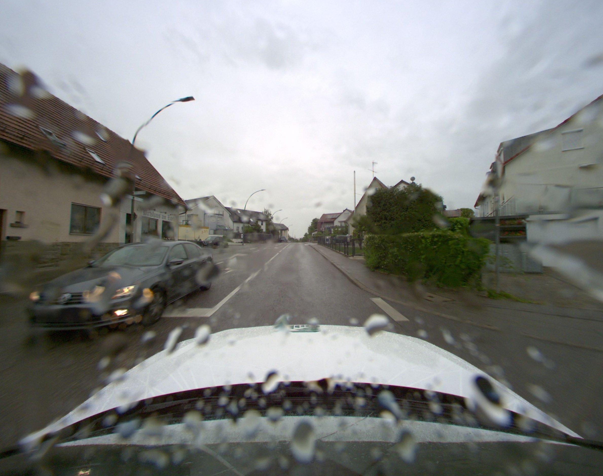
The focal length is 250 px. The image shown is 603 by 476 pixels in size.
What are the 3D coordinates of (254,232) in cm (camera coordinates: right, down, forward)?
(-1228, -149, 6382)

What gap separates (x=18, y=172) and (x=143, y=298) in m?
10.9

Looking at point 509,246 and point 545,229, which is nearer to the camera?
point 509,246

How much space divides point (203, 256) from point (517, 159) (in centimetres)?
2077

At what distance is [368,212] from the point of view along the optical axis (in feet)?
40.5

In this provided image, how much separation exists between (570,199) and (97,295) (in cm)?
1819

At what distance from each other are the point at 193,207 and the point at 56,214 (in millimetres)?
42138

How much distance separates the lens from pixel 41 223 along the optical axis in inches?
411

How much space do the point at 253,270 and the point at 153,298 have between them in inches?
255

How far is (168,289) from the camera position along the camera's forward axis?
185 inches

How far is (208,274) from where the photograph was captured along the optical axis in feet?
23.4

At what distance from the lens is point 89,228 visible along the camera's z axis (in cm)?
1322

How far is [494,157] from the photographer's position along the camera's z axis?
216 inches

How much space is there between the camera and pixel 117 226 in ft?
48.5

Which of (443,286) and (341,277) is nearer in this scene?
(443,286)

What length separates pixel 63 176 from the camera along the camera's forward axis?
1133 centimetres

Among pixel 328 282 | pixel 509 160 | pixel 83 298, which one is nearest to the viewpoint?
pixel 83 298

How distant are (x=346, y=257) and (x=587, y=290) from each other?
9.34 metres

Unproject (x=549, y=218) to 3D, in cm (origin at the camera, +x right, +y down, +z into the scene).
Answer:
(1177, -94, 1193)

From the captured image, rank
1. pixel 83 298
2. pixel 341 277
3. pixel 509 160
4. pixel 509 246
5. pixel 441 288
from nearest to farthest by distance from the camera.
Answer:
pixel 83 298, pixel 441 288, pixel 341 277, pixel 509 246, pixel 509 160

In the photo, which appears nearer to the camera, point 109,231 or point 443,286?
point 443,286

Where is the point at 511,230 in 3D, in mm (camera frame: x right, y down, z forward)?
(8761, -308, 10434)

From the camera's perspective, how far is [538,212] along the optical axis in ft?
41.1
